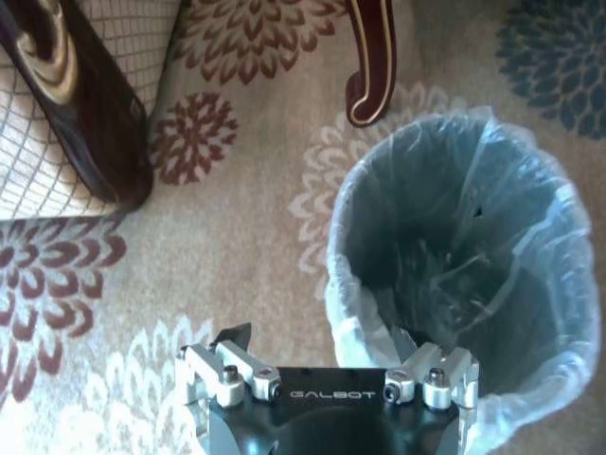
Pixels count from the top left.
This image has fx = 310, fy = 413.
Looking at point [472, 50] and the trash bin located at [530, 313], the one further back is point [472, 50].
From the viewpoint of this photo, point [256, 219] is 24.7 inches away.
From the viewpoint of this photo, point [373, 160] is 13.0 inches away.
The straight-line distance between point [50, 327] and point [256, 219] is 17.0 inches.
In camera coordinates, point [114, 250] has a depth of 25.5 inches.
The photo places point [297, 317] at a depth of 21.3 inches.
